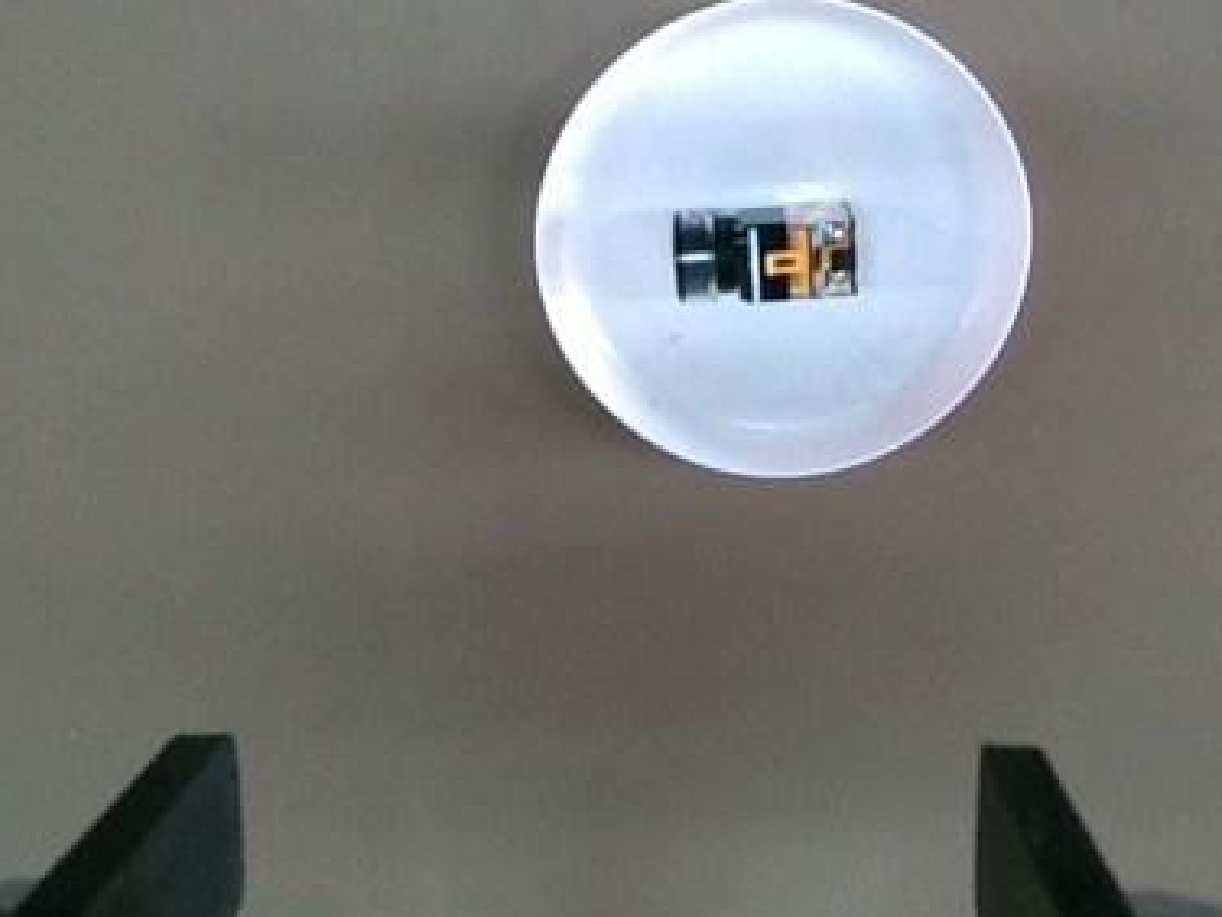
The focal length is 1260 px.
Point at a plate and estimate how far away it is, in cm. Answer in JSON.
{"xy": [784, 99], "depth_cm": 46.9}
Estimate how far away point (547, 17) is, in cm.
46.3
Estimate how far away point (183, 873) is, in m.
0.134
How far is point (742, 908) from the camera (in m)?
0.583
